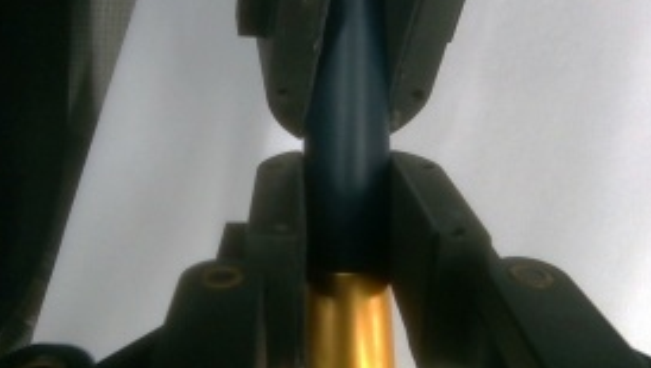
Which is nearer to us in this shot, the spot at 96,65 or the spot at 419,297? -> The spot at 419,297
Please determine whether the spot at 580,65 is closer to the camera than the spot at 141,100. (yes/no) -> No
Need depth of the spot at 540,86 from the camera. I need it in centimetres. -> 17.5 centimetres
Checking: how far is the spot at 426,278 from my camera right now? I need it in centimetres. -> 7.3 centimetres
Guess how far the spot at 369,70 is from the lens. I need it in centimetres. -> 8.8 centimetres
